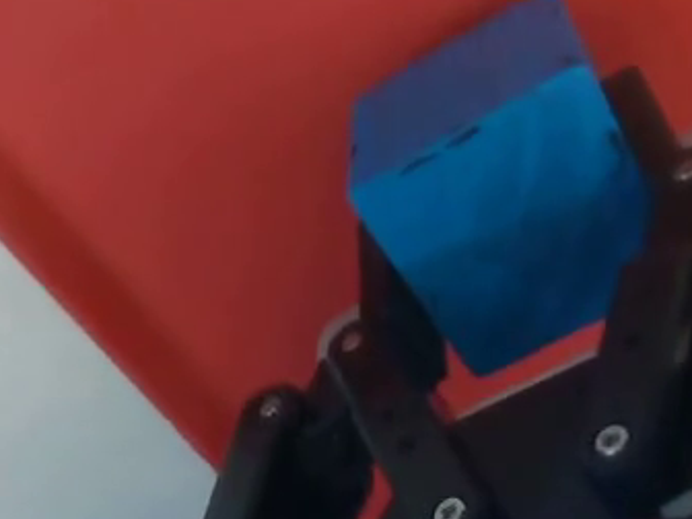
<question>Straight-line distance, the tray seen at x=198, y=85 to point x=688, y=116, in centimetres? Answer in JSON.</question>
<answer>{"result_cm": 11.6}</answer>
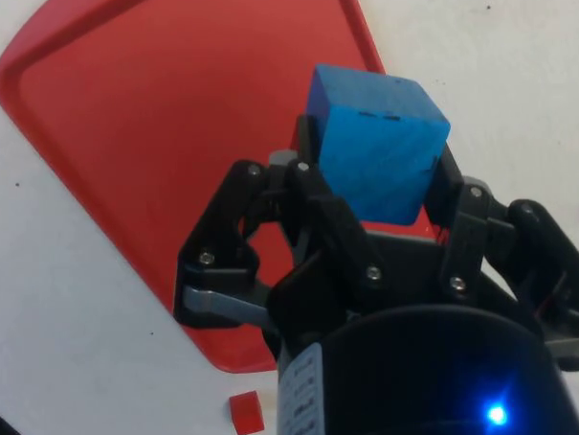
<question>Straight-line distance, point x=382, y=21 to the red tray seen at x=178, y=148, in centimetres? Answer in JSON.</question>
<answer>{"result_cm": 18.5}</answer>
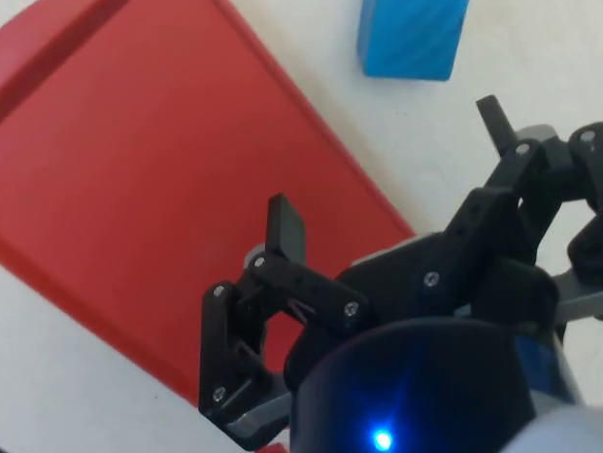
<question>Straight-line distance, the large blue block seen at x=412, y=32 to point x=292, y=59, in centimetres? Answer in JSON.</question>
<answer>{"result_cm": 8.9}</answer>
